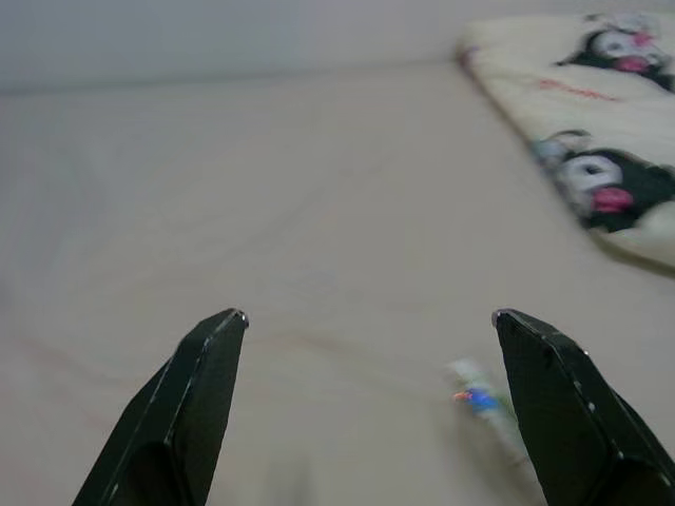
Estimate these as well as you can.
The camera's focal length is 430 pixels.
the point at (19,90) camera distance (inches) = 32.3
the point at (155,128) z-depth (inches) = 29.6
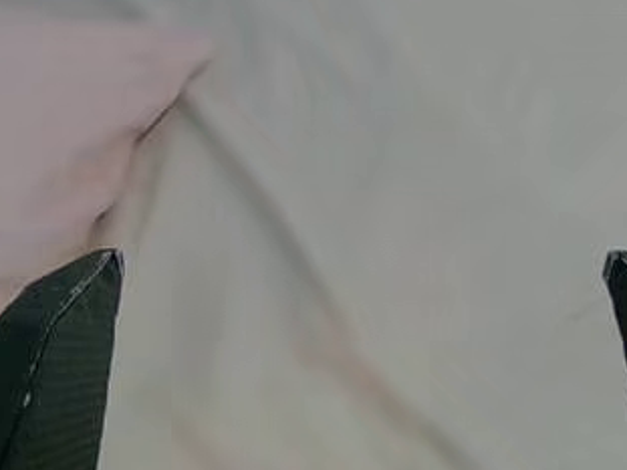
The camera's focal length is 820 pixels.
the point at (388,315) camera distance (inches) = 19.6
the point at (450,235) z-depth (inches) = 21.5
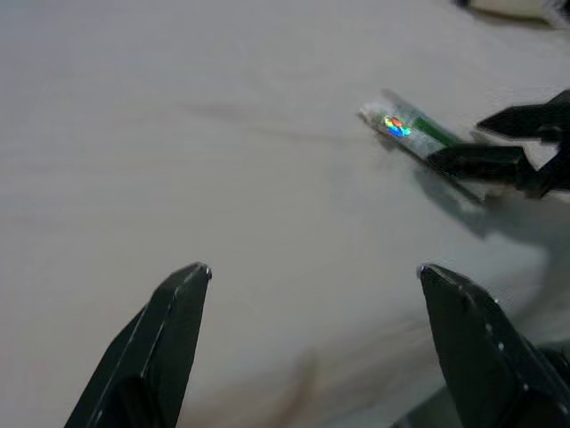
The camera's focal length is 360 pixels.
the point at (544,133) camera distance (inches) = 9.9
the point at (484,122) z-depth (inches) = 12.4
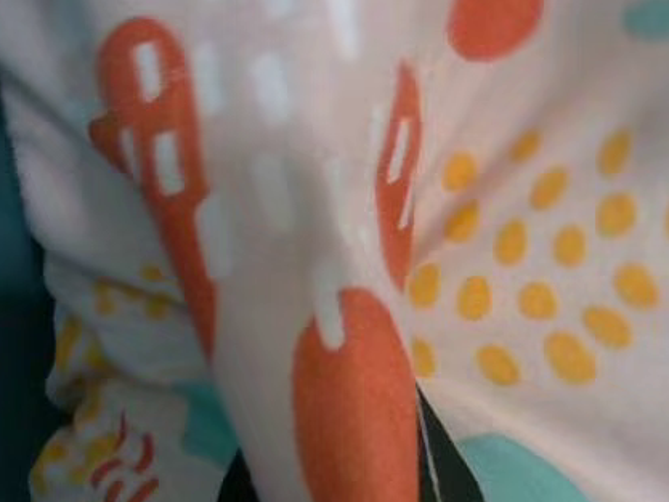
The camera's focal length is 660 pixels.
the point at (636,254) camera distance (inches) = 4.4
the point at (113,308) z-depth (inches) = 5.3
